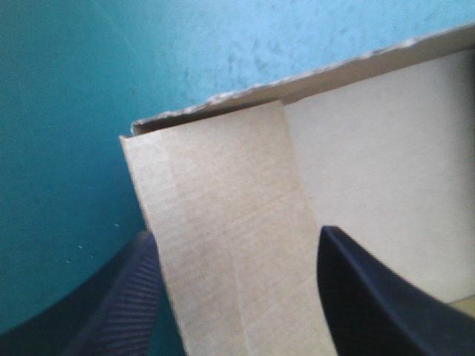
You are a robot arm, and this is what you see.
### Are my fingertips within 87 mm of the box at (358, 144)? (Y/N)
N

